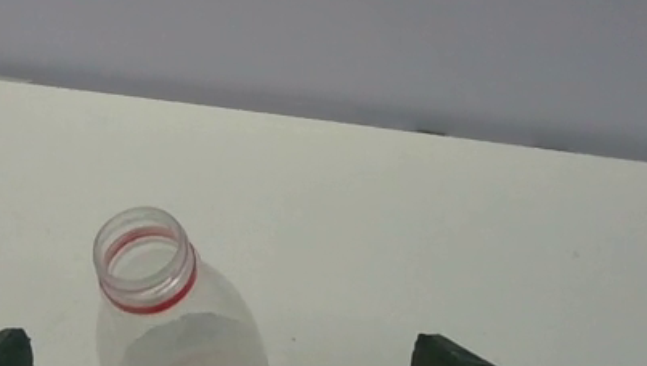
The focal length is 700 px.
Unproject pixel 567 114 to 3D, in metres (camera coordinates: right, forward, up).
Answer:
(0.168, 0.518, 0.046)

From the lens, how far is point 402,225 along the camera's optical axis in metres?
0.49

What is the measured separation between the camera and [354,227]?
1.608ft

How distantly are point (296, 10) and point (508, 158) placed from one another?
186 millimetres

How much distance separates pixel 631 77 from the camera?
486mm

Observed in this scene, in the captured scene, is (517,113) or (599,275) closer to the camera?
(599,275)

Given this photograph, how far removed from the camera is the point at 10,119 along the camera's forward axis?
56.8cm

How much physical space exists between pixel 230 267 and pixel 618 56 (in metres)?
0.28

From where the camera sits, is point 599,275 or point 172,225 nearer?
point 172,225

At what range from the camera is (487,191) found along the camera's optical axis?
0.51m

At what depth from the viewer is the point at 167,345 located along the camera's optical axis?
0.23m

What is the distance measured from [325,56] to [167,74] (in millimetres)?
133

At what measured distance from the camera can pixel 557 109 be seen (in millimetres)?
517

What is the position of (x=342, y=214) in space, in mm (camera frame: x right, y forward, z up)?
(12, 497, -23)

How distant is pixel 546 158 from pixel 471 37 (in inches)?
4.32

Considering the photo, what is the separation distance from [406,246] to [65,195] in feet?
0.84

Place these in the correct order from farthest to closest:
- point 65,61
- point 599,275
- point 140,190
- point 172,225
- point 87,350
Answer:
point 65,61 → point 140,190 → point 599,275 → point 87,350 → point 172,225

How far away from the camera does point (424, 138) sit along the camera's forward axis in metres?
0.54

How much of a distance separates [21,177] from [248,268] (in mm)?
204

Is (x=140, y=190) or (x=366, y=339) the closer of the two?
(x=366, y=339)

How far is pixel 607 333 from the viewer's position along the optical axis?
436 mm

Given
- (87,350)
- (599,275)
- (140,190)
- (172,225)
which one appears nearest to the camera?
(172,225)

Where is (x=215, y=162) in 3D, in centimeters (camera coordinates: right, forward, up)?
(-8.3, 53.1, 1.5)
